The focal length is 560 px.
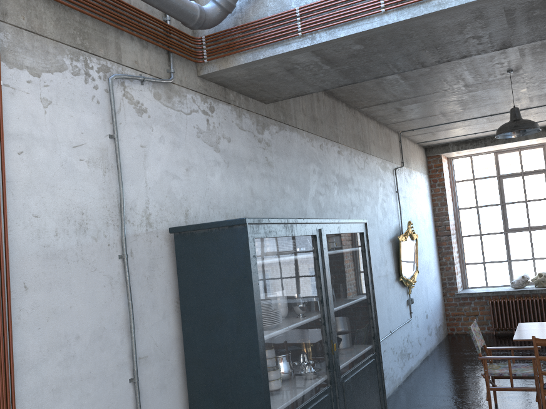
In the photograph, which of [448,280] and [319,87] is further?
[448,280]

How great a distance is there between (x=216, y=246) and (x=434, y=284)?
26.9 ft

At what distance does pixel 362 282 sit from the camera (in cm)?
518

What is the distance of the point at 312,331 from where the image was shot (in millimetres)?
4040

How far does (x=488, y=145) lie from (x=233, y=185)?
26.4 ft

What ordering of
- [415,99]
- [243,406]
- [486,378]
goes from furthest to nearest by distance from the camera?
[415,99]
[486,378]
[243,406]

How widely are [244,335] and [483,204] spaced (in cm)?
972

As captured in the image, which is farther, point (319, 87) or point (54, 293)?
point (319, 87)

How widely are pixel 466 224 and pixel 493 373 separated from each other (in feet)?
20.5

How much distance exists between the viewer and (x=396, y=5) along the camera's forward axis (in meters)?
3.45

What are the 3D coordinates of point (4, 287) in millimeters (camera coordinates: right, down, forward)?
(-1182, 369, 2467)

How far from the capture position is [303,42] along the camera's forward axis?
3756mm

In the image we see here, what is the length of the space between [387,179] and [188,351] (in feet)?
18.8

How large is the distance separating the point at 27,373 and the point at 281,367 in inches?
61.4

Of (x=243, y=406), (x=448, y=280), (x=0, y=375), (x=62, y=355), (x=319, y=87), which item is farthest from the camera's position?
(x=448, y=280)

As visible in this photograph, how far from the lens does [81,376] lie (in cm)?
283

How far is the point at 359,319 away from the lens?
4959 mm

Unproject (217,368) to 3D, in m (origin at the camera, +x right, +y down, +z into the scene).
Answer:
(-0.34, 1.00, 3.38)

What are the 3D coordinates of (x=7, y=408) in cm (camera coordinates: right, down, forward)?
(-114, 88, 241)

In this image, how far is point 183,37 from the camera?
397cm

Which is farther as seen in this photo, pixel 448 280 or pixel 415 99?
pixel 448 280

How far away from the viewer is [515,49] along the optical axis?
5706mm

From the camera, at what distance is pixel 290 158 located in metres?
5.44
